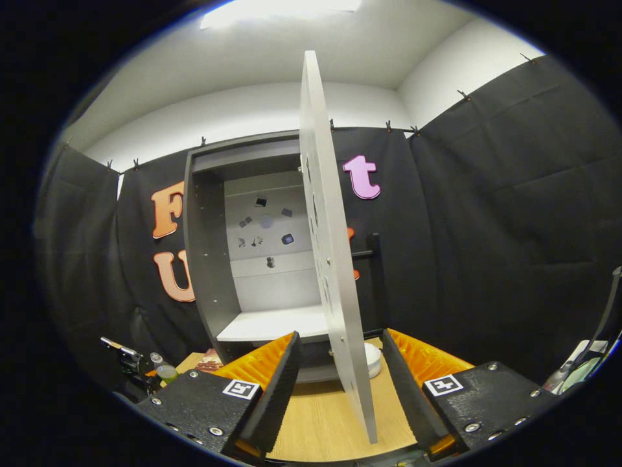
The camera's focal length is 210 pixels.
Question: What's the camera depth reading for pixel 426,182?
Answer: 41.0 inches

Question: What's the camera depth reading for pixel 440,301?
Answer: 39.3 inches

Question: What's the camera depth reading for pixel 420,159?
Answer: 41.4 inches

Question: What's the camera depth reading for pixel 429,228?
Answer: 39.9 inches

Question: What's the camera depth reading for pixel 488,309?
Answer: 26.7 inches

